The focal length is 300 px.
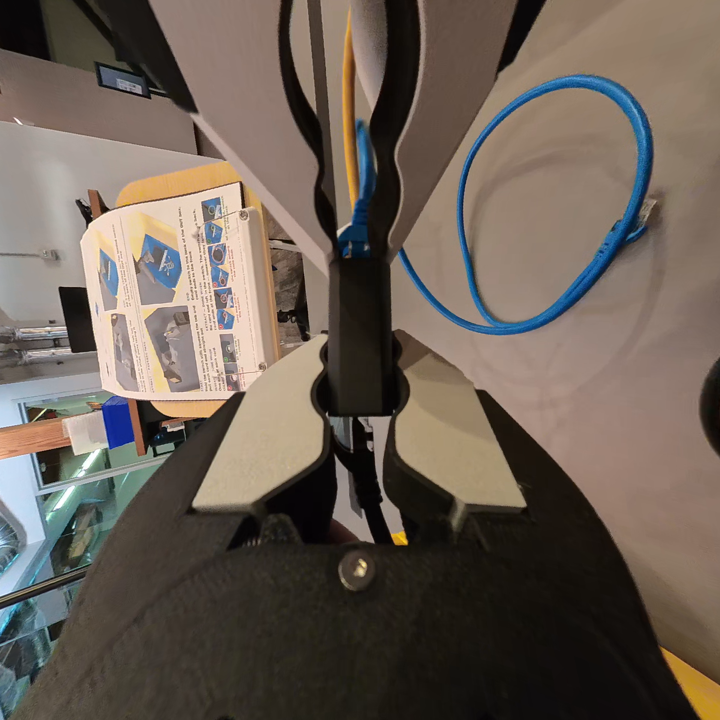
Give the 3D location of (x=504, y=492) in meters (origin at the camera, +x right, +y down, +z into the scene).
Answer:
(0.031, 0.028, 0.064)

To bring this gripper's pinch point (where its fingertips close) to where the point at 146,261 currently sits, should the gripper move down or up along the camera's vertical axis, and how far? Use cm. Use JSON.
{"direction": "up", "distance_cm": 13.1}

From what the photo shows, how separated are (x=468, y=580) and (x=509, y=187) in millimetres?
308

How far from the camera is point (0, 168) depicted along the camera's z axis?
3174mm

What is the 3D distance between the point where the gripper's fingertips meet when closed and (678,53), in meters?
0.24

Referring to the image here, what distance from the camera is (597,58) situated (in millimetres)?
202

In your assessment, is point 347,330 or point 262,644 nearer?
point 262,644

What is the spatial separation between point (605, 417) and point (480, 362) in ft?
0.37

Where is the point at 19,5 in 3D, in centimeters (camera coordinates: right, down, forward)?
(-500.3, -520.7, 443.6)

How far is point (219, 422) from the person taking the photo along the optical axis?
82 mm

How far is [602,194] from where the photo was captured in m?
0.21

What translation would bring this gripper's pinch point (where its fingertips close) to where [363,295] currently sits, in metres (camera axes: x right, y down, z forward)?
(0.001, -0.010, -0.047)

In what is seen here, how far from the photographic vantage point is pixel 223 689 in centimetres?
3.8

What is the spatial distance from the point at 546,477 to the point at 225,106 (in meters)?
0.10

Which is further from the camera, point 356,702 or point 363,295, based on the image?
point 363,295

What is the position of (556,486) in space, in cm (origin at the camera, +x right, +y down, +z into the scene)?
(4.3, 2.8, 6.5)

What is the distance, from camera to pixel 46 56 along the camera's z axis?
4.61 meters

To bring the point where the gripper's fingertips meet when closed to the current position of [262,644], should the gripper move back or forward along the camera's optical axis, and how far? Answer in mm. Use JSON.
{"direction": "back", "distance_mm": 101}

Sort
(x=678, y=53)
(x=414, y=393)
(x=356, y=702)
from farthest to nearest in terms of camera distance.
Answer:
(x=678, y=53), (x=414, y=393), (x=356, y=702)

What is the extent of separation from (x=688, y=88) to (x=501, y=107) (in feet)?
0.42

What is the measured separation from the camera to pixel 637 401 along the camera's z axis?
0.21m

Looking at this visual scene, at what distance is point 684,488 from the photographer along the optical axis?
19.5 centimetres

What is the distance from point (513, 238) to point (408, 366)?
231 mm

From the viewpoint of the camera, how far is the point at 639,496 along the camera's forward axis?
0.708ft

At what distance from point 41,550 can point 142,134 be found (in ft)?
17.36

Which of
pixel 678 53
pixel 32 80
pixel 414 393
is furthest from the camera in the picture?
pixel 32 80
